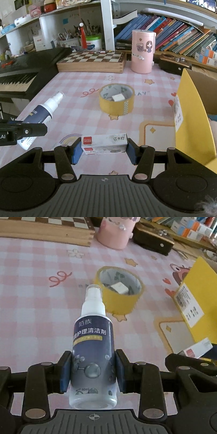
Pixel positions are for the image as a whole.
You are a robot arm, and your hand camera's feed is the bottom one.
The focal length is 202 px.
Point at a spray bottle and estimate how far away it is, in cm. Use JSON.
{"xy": [93, 349], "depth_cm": 13.3}
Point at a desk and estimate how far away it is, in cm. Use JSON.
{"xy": [8, 287], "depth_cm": 31.0}
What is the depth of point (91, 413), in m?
0.06
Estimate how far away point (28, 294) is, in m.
0.31
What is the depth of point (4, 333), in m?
0.25
